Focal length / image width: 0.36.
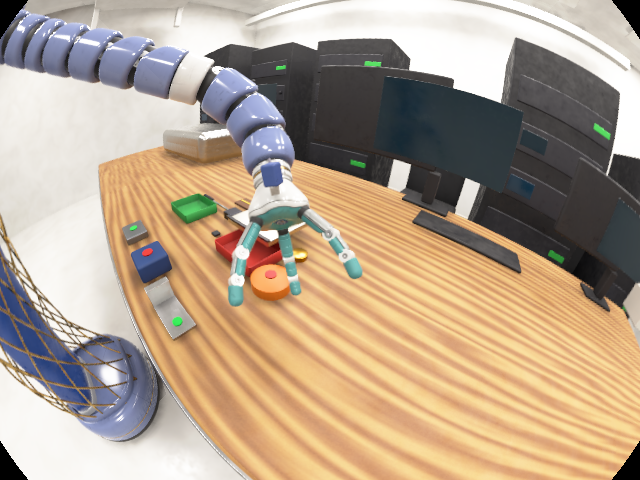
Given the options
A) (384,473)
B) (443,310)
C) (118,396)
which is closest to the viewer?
(384,473)

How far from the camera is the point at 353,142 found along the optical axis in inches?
43.89

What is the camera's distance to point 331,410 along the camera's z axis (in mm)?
279

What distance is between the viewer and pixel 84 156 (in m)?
2.194

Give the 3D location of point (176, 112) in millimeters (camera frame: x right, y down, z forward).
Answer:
(-2819, -2505, 3359)

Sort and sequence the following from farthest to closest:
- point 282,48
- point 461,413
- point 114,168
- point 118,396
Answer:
point 282,48 > point 114,168 > point 118,396 > point 461,413

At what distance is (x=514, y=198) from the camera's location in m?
1.005

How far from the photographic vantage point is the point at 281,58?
1.841 m

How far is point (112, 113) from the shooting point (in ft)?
7.596

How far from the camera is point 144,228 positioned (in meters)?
0.581

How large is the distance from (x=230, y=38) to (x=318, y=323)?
5691 mm

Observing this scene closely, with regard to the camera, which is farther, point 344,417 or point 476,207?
point 476,207

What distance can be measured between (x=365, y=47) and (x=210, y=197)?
5.470ft

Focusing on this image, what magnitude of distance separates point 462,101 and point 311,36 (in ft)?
13.203

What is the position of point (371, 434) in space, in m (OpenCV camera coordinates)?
(0.076, 0.288, 0.245)

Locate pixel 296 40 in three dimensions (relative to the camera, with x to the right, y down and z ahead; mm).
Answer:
(-459, -3897, 3229)

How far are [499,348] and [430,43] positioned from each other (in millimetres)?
3678

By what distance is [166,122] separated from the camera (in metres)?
3.295

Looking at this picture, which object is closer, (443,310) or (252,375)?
(252,375)

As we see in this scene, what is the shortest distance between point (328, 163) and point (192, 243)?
1654 millimetres

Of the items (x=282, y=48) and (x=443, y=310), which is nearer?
(x=443, y=310)

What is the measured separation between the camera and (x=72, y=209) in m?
2.131

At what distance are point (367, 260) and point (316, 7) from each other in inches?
190.87
